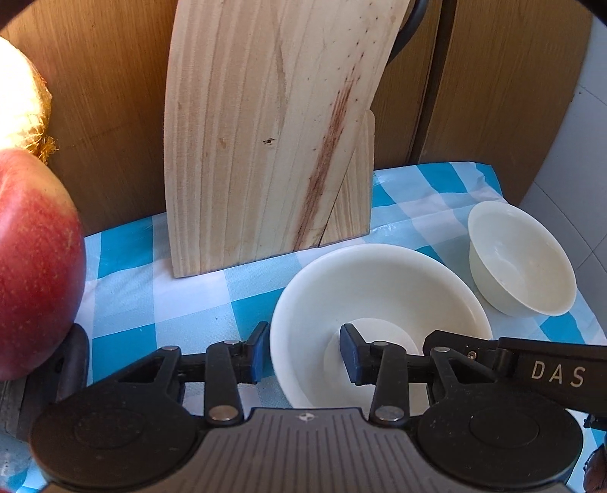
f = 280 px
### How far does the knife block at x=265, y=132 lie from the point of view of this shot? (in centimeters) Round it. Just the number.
14

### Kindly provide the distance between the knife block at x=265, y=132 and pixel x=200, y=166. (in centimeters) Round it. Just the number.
4

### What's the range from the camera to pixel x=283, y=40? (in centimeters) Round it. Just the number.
10

